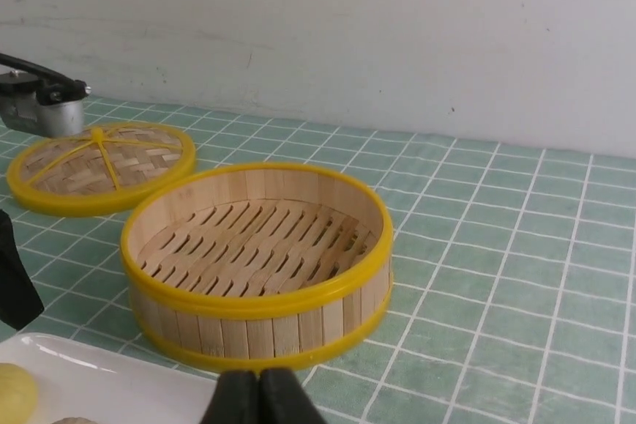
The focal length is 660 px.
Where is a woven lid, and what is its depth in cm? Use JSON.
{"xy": [142, 163], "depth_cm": 75.9}
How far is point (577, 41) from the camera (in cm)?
67.9
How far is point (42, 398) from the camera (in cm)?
47.7
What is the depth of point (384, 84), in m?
0.806
